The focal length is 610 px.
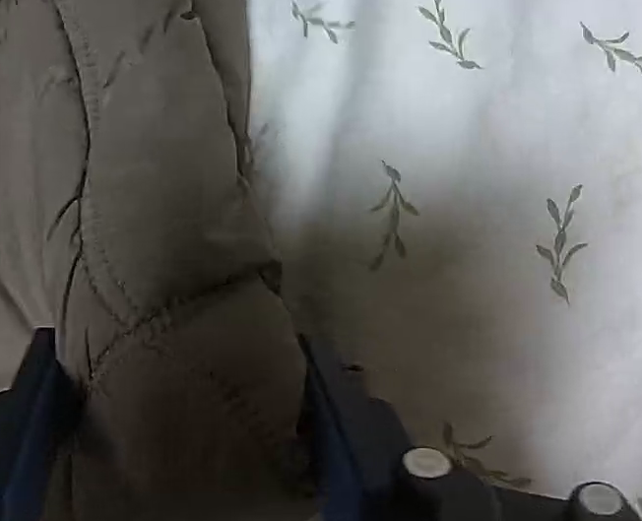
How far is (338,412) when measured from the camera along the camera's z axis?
96 millimetres

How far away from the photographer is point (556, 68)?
0.153 m

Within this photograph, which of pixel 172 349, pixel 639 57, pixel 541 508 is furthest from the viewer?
pixel 639 57

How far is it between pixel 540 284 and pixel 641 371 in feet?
0.113

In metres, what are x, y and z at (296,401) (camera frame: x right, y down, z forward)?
(-0.004, 0.025, 0.108)

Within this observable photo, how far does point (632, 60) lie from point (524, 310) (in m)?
0.073

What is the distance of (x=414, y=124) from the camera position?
0.169 metres

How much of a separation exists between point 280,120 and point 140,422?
11.4 cm

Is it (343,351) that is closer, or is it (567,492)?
(567,492)

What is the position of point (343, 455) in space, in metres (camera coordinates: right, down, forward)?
(0.004, 0.029, 0.089)

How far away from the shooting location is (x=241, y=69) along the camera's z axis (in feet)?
0.643

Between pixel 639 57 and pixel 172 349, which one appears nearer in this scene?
pixel 172 349

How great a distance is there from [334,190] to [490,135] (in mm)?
48

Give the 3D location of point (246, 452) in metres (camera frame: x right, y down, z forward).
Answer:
(-0.012, 0.034, 0.104)

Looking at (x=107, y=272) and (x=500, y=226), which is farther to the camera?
(x=500, y=226)

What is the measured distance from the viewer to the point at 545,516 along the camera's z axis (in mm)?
81

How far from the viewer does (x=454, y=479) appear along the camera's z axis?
0.082 m

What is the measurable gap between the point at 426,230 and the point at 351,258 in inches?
0.89

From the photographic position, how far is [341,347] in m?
0.163

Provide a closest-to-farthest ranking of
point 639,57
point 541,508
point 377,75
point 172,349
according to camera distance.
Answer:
point 541,508, point 172,349, point 639,57, point 377,75

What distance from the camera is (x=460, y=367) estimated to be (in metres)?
0.149

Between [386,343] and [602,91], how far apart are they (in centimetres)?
8.8

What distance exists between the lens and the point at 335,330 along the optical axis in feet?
0.541
